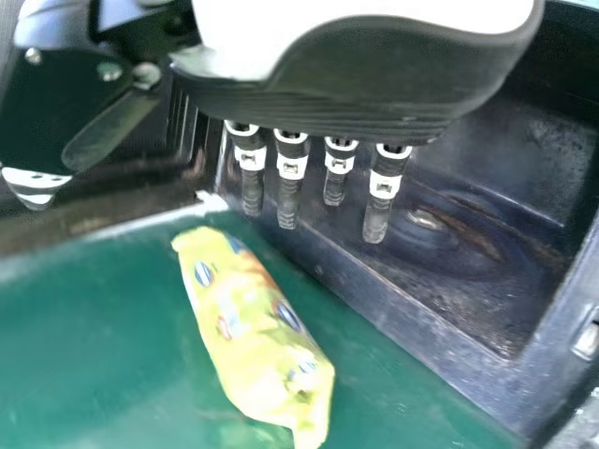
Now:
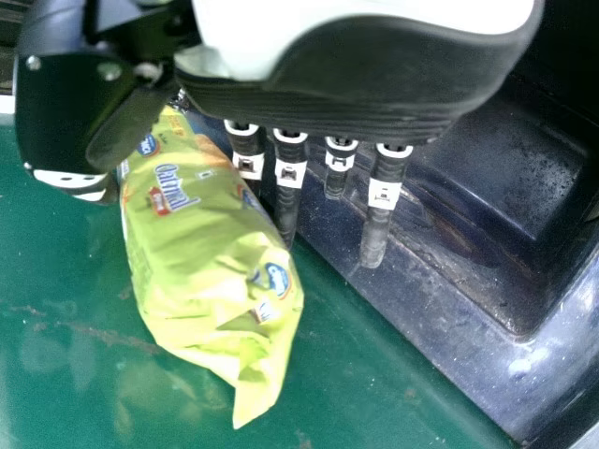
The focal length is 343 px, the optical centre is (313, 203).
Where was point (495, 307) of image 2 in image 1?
[496, 332]
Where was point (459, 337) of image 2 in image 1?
[464, 364]
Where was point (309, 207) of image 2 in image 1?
[338, 273]
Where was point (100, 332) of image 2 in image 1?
[205, 412]
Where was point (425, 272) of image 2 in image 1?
[432, 318]
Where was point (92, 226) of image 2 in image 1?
[179, 337]
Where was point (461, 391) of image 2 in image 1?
[475, 403]
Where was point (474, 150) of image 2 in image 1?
[491, 151]
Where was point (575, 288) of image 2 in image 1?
[544, 322]
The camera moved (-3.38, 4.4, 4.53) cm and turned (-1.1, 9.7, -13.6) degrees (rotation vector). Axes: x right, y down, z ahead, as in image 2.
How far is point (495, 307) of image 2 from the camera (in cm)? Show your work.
Same point in image 1: (496, 332)
Lens distortion: too large to triangulate
Estimated depth ≈ 15.6 cm
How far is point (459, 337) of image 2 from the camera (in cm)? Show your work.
Same point in image 1: (464, 364)
Lens distortion: too large to triangulate
Estimated depth ≈ 14.5 cm
